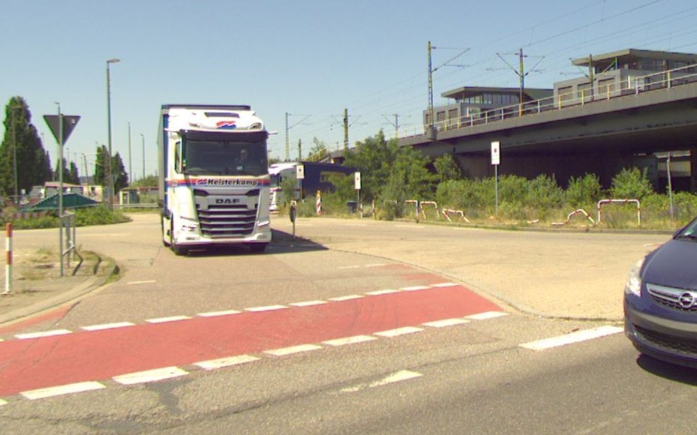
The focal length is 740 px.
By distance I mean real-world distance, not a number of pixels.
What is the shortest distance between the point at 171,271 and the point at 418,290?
5.79m

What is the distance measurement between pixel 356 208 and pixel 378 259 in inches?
1118

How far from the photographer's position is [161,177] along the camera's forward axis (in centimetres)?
2181

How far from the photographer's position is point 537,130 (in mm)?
56854

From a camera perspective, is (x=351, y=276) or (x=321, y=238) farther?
(x=321, y=238)

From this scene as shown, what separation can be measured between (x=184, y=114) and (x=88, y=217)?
89.1ft

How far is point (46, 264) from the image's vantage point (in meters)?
15.2

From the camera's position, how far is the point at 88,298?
10.7 metres

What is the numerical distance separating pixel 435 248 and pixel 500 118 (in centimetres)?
4085

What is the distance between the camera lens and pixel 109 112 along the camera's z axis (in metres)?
48.4

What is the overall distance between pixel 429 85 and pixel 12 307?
203ft

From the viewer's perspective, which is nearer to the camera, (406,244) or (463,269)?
(463,269)

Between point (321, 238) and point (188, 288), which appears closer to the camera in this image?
point (188, 288)

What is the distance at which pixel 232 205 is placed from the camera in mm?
19293

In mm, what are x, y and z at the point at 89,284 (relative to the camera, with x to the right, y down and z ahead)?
(-4267, 1054, 12481)

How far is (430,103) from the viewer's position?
6940 centimetres

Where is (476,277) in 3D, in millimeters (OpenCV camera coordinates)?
(2213, 989, 12859)

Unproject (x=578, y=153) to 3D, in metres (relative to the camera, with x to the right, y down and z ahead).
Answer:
(23.90, -6.41, 76.74)

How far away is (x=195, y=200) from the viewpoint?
748 inches

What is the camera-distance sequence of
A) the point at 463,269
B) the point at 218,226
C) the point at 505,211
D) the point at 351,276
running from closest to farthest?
the point at 351,276 → the point at 463,269 → the point at 218,226 → the point at 505,211

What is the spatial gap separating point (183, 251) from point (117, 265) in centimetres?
386

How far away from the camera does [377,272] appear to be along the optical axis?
1371 centimetres

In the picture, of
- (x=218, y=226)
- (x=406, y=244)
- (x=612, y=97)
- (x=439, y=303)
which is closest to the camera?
(x=439, y=303)
